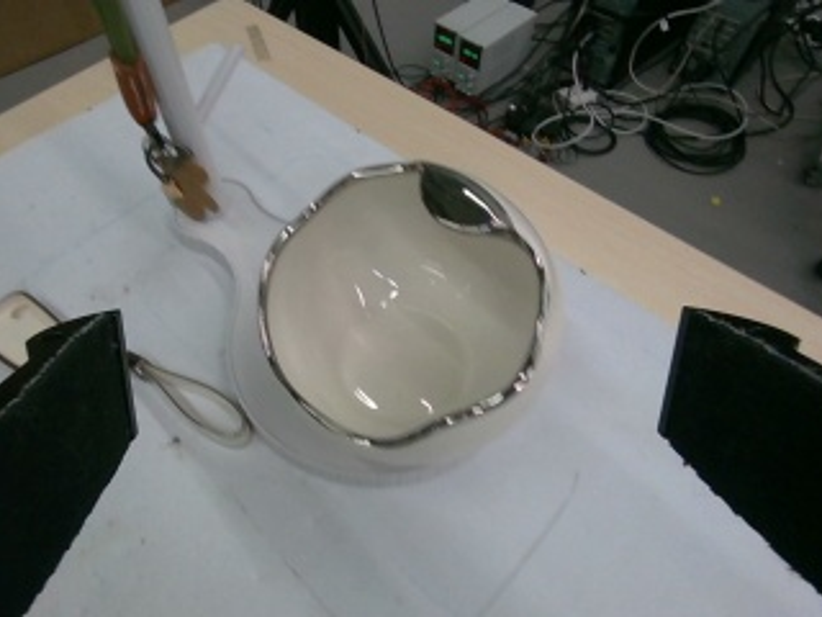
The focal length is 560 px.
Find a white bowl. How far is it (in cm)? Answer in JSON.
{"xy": [409, 284], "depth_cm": 30.2}
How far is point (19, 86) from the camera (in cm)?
153.2
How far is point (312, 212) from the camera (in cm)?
26.5
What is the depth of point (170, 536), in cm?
27.4
